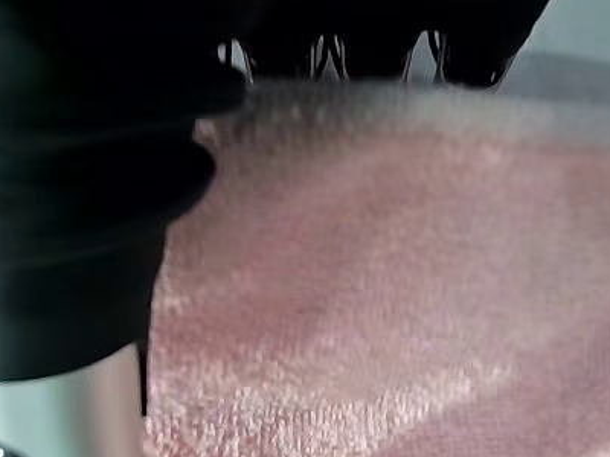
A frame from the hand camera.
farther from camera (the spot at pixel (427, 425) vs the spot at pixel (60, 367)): the spot at pixel (427, 425)
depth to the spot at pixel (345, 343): 11.7 cm
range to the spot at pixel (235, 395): 11.3 cm
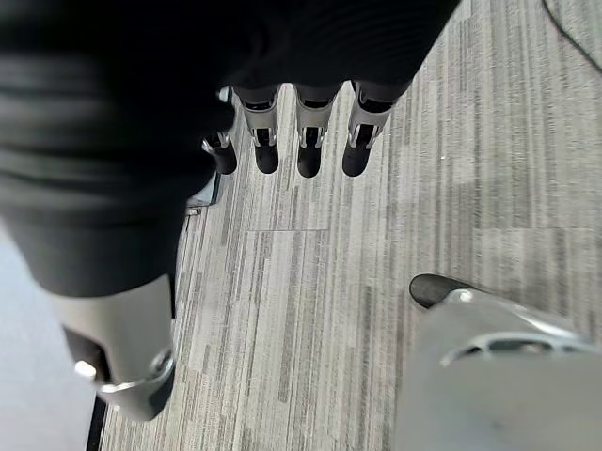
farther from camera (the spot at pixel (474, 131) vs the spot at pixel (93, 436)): the spot at pixel (93, 436)
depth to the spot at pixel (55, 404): 109.1 cm
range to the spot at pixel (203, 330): 96.8 cm
